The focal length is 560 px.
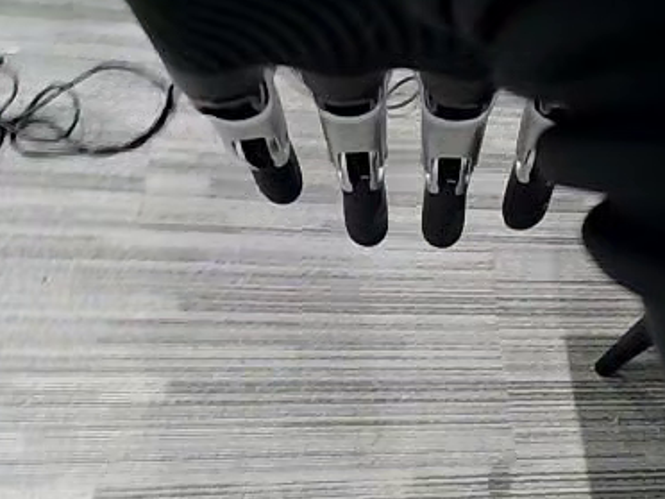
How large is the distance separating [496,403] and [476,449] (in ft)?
0.22

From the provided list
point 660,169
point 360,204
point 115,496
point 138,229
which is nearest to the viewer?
point 660,169

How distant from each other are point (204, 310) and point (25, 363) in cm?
19.9

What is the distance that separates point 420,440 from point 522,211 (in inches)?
21.14

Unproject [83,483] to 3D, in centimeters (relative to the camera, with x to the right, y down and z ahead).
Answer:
(-26.4, 25.2, 62.1)

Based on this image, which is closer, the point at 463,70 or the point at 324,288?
the point at 463,70

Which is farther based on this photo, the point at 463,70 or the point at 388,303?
the point at 388,303

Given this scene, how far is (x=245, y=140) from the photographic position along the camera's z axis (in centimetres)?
15.9

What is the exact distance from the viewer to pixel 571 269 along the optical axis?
2.547 ft

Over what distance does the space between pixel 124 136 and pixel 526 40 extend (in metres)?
0.87

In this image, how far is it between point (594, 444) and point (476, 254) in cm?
30.4

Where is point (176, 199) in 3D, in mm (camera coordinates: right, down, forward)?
(-204, -61, 821)

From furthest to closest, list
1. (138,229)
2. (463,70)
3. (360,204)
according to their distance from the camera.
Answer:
(138,229), (360,204), (463,70)

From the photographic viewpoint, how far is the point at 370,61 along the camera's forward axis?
3.40 inches

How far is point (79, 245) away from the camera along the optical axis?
78.2 centimetres

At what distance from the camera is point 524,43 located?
2.51 inches

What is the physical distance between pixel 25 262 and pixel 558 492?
0.71 m

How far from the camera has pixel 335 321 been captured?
72.7cm

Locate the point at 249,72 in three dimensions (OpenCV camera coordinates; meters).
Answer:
(-0.012, -0.027, 0.099)

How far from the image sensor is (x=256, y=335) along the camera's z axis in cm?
71.7

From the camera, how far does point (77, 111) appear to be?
893mm

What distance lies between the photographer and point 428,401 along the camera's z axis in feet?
2.20

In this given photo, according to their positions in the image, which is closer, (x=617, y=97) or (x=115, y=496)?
(x=617, y=97)
